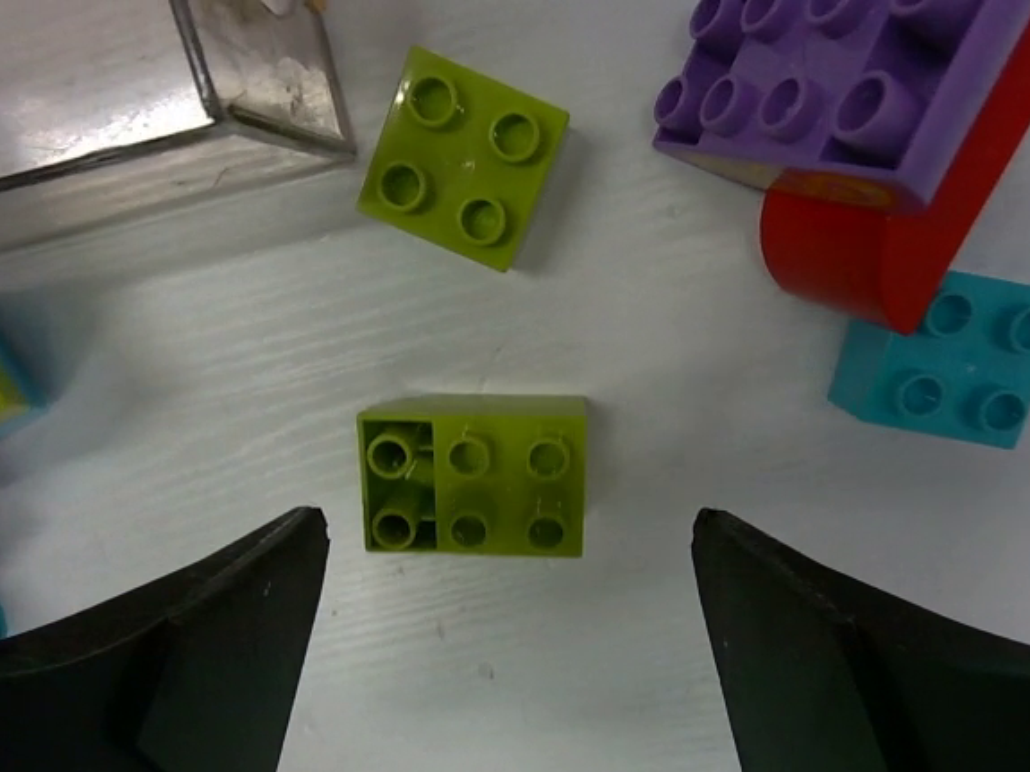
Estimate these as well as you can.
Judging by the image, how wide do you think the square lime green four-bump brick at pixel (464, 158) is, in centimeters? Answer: 3.1
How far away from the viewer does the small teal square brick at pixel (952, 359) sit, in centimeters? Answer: 13.6
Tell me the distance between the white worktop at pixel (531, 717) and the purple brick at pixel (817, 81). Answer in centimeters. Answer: 15.7
